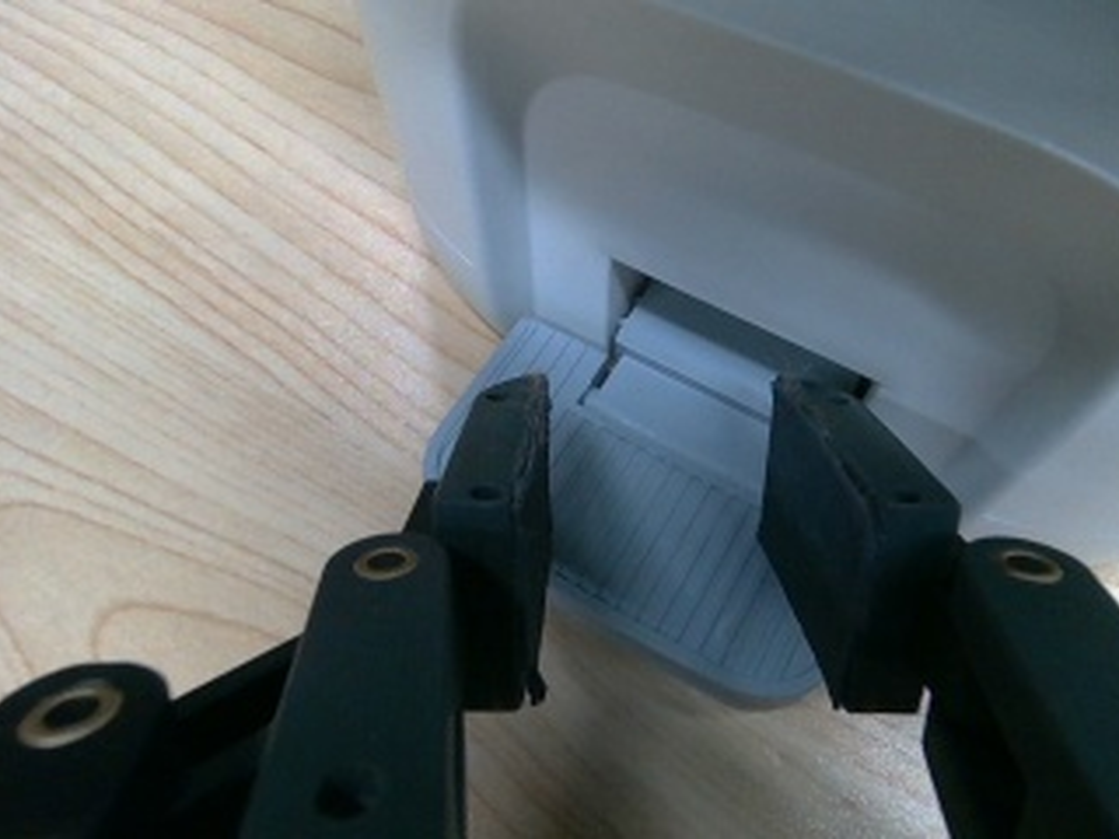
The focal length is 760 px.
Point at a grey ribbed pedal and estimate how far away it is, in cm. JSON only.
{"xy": [662, 568], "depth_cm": 11.1}
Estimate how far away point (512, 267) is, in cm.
11.9
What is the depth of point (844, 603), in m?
0.075
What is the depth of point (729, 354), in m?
0.116
